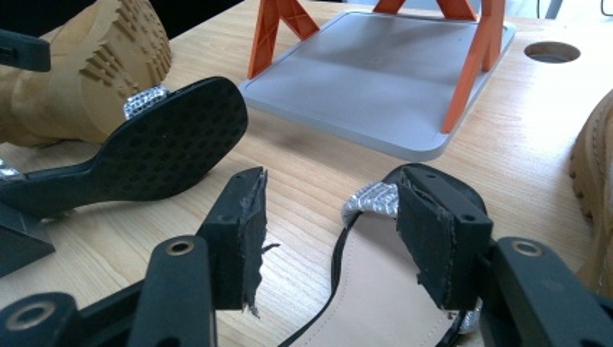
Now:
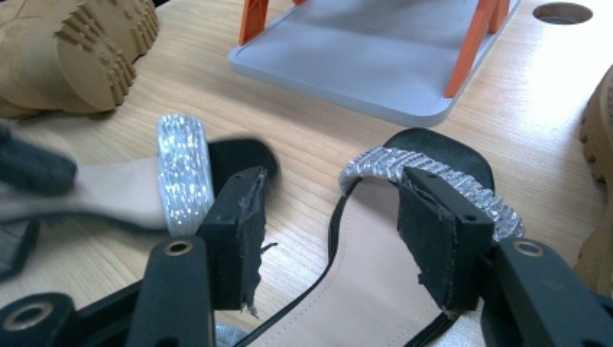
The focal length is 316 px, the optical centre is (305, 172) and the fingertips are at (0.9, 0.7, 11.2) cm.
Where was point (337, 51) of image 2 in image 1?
[340, 86]
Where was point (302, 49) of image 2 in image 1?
[308, 84]
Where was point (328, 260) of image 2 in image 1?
[331, 290]
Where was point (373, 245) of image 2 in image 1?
[374, 275]
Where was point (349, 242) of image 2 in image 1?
[350, 272]
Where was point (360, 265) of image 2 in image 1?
[362, 295]
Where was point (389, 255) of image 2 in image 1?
[389, 285]
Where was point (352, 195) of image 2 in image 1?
[353, 227]
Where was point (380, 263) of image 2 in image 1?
[381, 294]
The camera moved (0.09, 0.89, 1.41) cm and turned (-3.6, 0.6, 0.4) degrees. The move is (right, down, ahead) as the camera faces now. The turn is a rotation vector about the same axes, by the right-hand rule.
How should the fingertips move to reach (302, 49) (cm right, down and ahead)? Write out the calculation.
Same point in image 1: (308, 84)
Lens distortion: small
Corrected for the turn = (308, 84) rotated by (3.6, -0.6, -0.4) degrees = (304, 62)
Parallax in y = 62 − 49 = 13 px
Pixels from centre = 62 − 172 = -110 px
Depth = (focal length × move down − pixels from centre × move ahead) / parallax = (316 × 0.89 − (-110) × 1.41) / 13 = (281.24 − (-155.1)) / 13 = 436.34 / 13 = 33.6 cm
Right of the camera = (x − centre x) × depth / focal length = (302 − 305) × 33.6 / 316 = -0.3 cm
Down from the camera = (y − centre y) × depth / focal length = (49 − 172) × 33.6 / 316 = -13.1 cm
From the fingertips = (right, down, depth) − fingertips = (-0.3, -13.1, 33.6) − (0.9, 0.7, 11.2) = (-1.2, -13.8, 22.4) cm
Between the fingers? no
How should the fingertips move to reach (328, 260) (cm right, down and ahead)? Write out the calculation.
Same point in image 1: (331, 290)
Lens distortion: small
Corrected for the turn = (331, 290) rotated by (3.6, -0.6, -0.4) degrees = (328, 268)
Parallax in y = 268 − 260 = 8 px, too small to triangulate
Depth ≈ 17.3 cm
Right of the camera = (x − centre x) × depth / focal length = (328 − 305) × 17.3 / 316 = 1.3 cm
Down from the camera = (y − centre y) × depth / focal length = (260 − 172) × 17.3 / 316 = 4.8 cm
From the fingertips = (right, down, depth) − fingertips = (1.3, 4.8, 17.3) − (0.9, 0.7, 11.2) = (0.4, 4.1, 6.1) cm
Between the fingers? no
